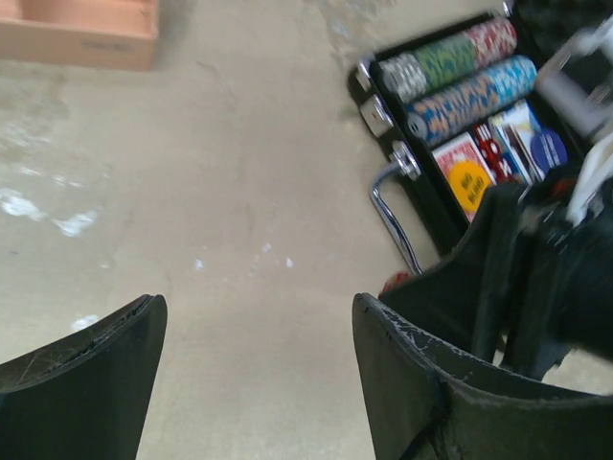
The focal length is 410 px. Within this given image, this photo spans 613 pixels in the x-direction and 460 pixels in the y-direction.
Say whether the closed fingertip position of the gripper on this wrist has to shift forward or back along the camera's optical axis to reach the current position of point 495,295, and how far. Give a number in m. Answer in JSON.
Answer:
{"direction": "forward", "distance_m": 0.040}

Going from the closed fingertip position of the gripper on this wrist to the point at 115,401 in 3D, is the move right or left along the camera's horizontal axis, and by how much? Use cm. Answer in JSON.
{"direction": "left", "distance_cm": 3.0}

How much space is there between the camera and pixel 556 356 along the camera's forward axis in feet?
0.640

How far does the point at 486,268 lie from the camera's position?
187 millimetres

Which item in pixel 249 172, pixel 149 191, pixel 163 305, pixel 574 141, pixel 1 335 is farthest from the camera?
pixel 574 141

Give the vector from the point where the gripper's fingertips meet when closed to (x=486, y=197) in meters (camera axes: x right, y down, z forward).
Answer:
(0.095, -0.040, 0.035)

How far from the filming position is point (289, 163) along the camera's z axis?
34.5 centimetres

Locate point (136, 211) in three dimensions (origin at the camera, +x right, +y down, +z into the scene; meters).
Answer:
(-0.121, -0.013, 0.285)

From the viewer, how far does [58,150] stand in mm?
272

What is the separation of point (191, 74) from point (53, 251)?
17.1 centimetres

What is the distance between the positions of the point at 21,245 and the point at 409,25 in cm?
41.3

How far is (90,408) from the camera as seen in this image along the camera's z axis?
0.084 m

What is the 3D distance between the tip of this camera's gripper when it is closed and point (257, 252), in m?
0.171

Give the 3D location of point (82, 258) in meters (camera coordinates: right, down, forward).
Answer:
(-0.150, 0.019, 0.265)

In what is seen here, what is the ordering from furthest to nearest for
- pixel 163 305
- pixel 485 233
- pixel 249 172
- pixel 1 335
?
pixel 249 172
pixel 1 335
pixel 485 233
pixel 163 305

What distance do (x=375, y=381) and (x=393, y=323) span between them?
1.8 cm

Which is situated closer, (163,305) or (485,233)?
(163,305)

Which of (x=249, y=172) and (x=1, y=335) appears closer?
(x=1, y=335)

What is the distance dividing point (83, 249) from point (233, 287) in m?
0.106

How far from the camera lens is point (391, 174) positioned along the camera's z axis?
369 millimetres

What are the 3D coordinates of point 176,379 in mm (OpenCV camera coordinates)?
(-89, 102, 273)

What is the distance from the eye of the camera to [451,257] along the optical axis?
0.679ft

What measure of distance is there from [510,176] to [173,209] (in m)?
0.319

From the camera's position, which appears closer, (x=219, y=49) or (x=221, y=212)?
(x=221, y=212)

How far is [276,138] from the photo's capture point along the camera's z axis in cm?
34.5

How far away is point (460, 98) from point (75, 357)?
14.86 inches

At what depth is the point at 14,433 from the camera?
5.9 centimetres
